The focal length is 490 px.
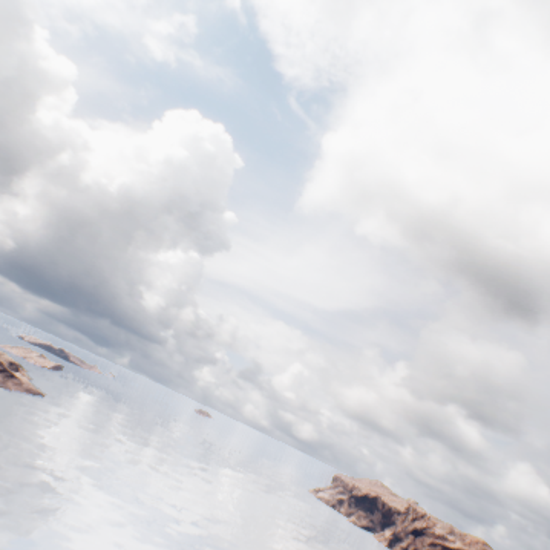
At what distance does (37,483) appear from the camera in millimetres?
73117

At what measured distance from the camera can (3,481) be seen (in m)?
67.7

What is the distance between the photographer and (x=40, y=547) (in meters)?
54.6

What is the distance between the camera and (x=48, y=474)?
79351 millimetres

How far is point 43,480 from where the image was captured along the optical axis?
75560mm
